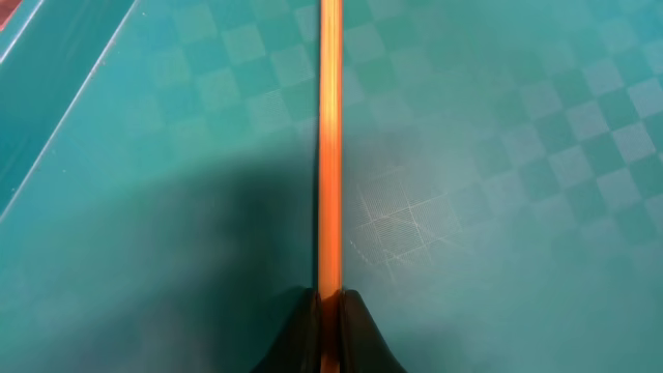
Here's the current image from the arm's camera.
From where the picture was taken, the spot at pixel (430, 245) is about 10.6 centimetres away.
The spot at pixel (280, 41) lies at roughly 11.1 centimetres from the camera.
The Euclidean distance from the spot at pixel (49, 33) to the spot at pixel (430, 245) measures 13.0 centimetres.
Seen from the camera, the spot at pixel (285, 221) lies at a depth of 10.4 centimetres.
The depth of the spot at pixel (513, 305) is 10.5 centimetres.
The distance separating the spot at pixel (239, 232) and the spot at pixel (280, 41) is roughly 6.4 centimetres.
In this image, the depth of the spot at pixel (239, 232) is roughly 10.2 centimetres.
